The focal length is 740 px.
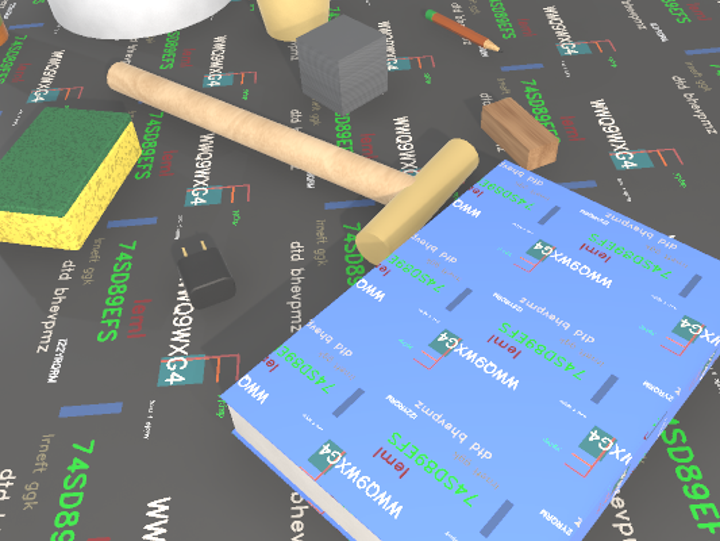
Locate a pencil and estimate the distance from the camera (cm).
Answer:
[461,30], 64.8 cm

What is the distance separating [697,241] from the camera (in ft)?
1.541

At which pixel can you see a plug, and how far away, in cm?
[206,277], 44.2 cm

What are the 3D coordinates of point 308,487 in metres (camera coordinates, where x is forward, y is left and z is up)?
(0.354, 0.025, -0.103)

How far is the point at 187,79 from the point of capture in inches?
24.90

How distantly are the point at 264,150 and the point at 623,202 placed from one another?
0.827ft

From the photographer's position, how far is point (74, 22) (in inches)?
27.08

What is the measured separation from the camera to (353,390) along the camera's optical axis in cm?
36.5

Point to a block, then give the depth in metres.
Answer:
[519, 134], 0.523 metres

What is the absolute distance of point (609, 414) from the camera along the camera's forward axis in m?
0.349

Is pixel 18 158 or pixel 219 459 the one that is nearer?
pixel 219 459

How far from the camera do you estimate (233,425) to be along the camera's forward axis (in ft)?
1.294

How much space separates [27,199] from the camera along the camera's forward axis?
474 millimetres

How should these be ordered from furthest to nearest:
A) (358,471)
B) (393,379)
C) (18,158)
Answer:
1. (18,158)
2. (393,379)
3. (358,471)

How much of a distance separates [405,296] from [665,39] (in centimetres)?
38.7

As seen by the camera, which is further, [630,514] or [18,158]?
[18,158]

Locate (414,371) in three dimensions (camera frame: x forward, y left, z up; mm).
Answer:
(371, -27, -50)

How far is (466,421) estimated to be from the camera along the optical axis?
35.0 centimetres

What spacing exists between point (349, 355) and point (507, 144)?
233 mm

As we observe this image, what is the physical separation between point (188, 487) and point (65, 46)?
48.6 centimetres
